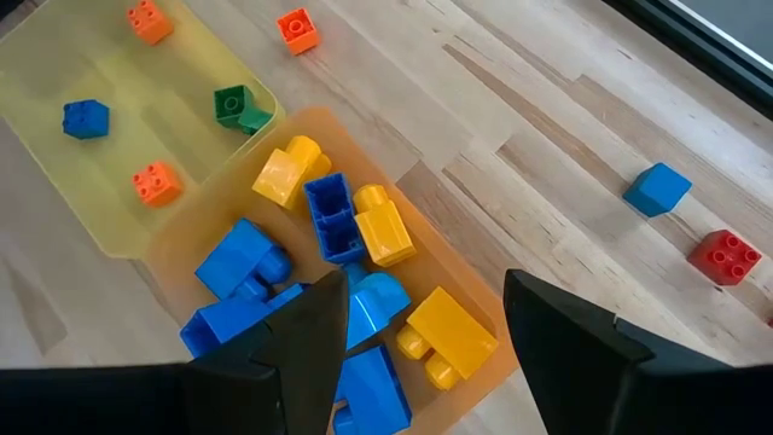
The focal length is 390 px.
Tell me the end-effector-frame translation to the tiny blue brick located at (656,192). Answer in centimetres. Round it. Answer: Right: 20cm; down: 3cm; forward: 20cm.
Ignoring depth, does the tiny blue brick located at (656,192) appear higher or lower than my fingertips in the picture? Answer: Higher.
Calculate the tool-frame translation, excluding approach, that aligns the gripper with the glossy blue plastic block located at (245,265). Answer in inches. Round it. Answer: Left: 5in; down: 4in.
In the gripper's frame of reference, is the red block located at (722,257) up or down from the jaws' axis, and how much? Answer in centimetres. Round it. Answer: Down: 8cm.
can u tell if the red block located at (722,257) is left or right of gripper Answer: Right.
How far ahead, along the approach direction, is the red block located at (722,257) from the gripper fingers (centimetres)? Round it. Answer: ~18cm.
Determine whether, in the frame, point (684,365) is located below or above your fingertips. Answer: Below.
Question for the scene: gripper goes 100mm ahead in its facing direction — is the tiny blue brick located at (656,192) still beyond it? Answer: Yes.
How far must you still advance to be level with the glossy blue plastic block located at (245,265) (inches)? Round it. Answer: ~8in.
